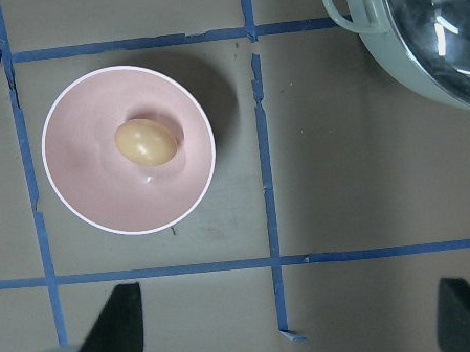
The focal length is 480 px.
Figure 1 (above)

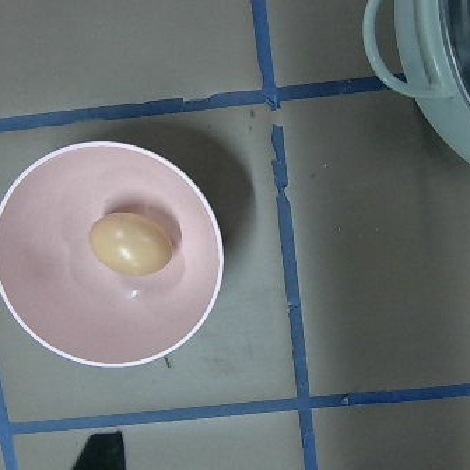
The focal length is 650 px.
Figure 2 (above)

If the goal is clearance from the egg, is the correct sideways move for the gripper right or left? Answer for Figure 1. right
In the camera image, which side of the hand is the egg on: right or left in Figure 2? left
